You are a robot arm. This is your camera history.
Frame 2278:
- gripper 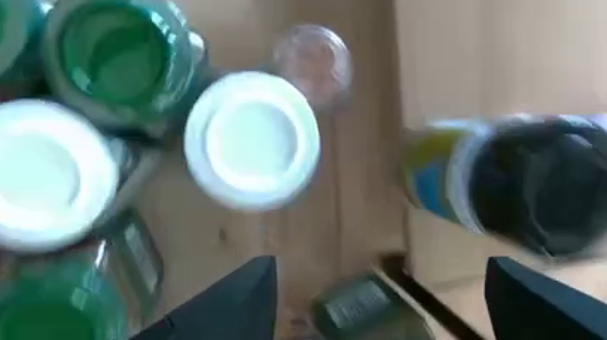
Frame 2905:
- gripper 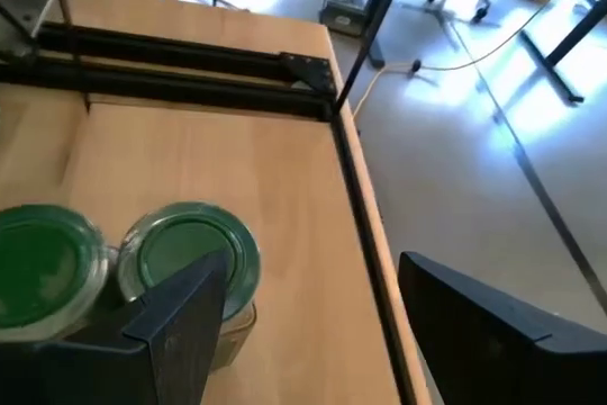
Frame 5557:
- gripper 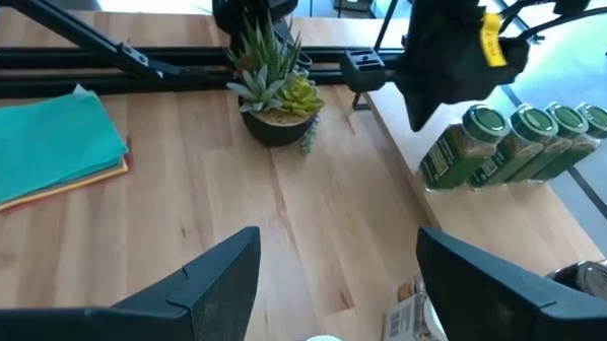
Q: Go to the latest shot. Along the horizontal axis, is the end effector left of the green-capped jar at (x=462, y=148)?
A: Yes
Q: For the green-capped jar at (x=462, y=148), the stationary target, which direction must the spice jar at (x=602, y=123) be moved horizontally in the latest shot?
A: left
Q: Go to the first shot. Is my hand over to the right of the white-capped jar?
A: Yes
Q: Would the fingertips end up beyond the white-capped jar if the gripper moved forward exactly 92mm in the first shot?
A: Yes
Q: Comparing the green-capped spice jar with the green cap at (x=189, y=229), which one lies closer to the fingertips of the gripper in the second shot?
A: green cap
